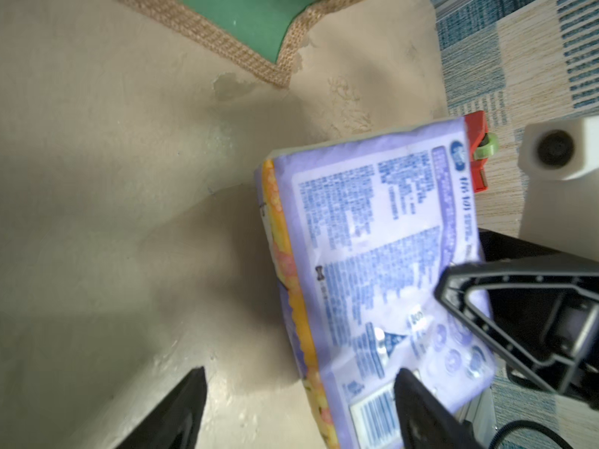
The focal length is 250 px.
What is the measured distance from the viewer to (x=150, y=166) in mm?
109

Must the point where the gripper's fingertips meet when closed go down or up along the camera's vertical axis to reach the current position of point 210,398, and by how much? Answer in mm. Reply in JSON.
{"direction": "down", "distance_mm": 29}

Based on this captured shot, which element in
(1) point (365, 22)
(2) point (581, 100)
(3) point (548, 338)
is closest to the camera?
(3) point (548, 338)

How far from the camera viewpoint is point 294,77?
0.170 meters

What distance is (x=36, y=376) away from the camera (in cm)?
8.4

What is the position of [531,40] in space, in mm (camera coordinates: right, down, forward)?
(422, -313, 440)

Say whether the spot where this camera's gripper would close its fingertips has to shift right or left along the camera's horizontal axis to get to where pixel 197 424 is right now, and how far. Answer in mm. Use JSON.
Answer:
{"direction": "left", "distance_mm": 35}

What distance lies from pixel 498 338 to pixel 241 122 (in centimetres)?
17.4

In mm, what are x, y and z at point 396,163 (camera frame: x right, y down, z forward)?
(44, -26, 114)

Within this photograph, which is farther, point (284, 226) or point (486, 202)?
point (486, 202)

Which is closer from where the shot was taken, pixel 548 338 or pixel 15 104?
pixel 15 104

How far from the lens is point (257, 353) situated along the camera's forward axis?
0.141m

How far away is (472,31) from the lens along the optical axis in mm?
487

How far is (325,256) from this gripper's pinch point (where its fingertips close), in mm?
38

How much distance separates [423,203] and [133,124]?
0.132 m

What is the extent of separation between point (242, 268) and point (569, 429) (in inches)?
27.77

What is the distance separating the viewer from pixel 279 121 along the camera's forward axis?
160 millimetres

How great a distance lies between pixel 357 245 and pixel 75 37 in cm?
13.2

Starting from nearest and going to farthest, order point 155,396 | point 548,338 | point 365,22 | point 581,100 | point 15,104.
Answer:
point 15,104 < point 155,396 < point 548,338 < point 365,22 < point 581,100

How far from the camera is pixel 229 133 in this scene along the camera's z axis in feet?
0.443

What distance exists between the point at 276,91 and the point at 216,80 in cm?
4.1

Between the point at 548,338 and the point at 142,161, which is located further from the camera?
the point at 548,338

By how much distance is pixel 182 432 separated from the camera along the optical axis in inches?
3.00

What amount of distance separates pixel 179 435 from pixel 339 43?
10.00 inches

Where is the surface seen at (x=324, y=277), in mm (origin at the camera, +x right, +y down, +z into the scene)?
(10, 20, 105)

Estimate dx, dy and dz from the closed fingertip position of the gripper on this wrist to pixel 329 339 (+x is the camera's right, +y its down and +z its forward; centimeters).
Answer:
(1.1, -0.2, 1.1)

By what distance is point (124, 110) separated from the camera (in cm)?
10.3
